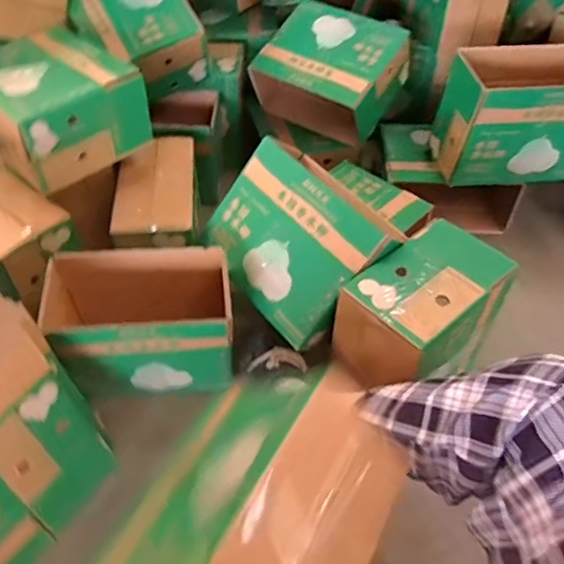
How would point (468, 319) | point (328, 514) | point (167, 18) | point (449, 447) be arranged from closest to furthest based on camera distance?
1. point (328, 514)
2. point (449, 447)
3. point (468, 319)
4. point (167, 18)

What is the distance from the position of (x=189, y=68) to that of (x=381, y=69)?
387 millimetres

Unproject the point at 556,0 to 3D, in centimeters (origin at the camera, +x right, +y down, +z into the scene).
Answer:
(58.0, -59.9, 114.9)

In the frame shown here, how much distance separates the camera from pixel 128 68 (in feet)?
2.75

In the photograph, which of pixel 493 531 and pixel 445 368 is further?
pixel 445 368

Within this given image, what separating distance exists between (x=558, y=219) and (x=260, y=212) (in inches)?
29.59

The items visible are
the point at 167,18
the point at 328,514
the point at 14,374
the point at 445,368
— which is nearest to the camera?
the point at 328,514

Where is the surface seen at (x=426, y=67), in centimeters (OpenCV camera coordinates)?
(32.9, -49.3, 122.7)

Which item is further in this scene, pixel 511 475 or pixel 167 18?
pixel 167 18

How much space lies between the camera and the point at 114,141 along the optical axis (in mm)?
866

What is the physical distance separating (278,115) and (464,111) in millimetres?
396

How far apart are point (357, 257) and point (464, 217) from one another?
1.808 ft

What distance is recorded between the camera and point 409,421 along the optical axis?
63.2 cm

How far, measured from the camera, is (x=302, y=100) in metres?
1.12

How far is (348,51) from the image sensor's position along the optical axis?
3.562 feet

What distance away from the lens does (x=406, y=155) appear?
117.2 cm

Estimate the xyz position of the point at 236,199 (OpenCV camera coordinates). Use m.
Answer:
(-0.075, -0.136, 0.863)

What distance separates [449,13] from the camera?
3.601 ft

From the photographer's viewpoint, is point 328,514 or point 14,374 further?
point 14,374

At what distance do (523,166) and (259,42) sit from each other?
0.63 m

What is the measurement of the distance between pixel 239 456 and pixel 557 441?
287mm

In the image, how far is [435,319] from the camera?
69.8cm

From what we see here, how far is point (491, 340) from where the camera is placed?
3.799 ft
